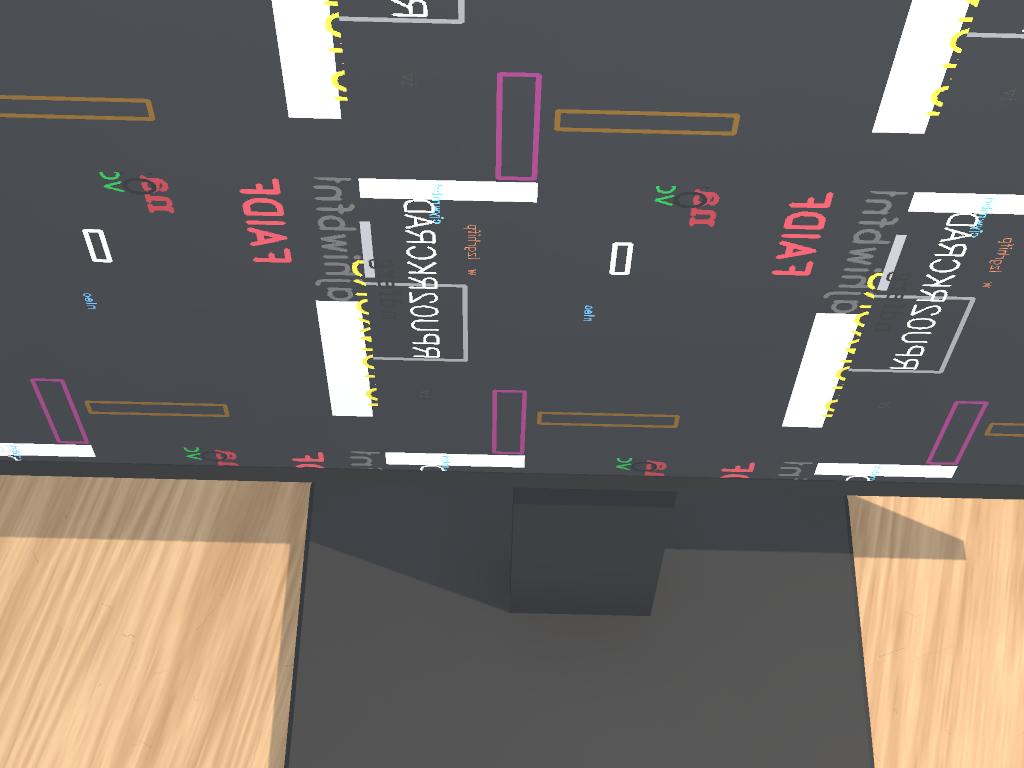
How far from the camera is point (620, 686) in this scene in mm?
634

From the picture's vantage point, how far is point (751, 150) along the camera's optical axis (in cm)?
39.5

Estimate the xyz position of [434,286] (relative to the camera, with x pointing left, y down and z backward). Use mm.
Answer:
(21, -26, -445)

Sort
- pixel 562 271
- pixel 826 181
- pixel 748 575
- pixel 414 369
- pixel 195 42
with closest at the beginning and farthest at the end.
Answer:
pixel 195 42
pixel 826 181
pixel 562 271
pixel 414 369
pixel 748 575

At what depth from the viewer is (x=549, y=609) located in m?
0.646

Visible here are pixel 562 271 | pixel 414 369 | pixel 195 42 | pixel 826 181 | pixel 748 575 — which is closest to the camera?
pixel 195 42

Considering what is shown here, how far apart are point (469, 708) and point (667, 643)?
8.1cm

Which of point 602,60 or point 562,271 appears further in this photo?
point 562,271

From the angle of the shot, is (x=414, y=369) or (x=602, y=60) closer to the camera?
(x=602, y=60)

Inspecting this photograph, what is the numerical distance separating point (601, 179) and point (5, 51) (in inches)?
5.56

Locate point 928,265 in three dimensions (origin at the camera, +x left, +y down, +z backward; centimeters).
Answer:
(-10.8, -3.1, -43.3)

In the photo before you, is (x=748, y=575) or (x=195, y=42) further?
(x=748, y=575)

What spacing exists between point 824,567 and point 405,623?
168 mm

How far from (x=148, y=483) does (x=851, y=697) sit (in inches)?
11.63

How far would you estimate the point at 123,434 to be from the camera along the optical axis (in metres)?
0.515

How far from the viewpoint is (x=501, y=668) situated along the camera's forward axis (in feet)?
2.089

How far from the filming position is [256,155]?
0.400 metres

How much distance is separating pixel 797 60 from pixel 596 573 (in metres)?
0.289

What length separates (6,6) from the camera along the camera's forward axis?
14.11 inches

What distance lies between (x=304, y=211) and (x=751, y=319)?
12.6cm

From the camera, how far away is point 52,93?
38.2 cm

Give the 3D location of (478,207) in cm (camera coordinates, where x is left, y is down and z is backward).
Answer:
(0.8, -4.4, -41.5)

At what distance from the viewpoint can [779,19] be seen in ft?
1.173
